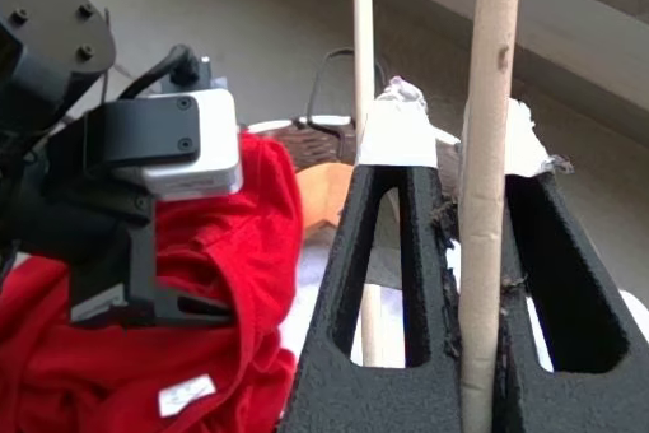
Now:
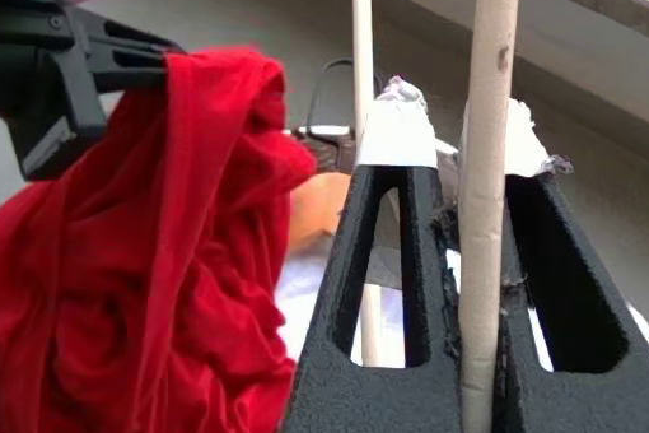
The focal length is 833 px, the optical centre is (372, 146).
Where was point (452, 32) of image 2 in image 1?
[454, 22]
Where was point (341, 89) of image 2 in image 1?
[342, 79]
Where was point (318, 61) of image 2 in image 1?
[320, 51]
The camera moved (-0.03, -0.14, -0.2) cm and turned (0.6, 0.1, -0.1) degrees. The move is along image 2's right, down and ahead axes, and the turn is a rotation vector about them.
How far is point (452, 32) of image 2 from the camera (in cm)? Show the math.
In image 1: (454, 22)
Lens distortion: small
Without the rotation = (454, 22) rotated by (-0.6, -0.1, 0.1) degrees = (453, 31)
Shift in x = 453 - 452 = 1 px, too small to triangulate
Depth ≈ 90.5 cm
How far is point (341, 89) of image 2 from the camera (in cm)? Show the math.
In image 1: (342, 79)
Lens distortion: small
Without the rotation = (342, 79) rotated by (-0.6, -0.1, 0.1) degrees = (341, 88)
Shift in y = 88 - 89 = -1 px, too small to triangulate
Depth ≈ 98.7 cm
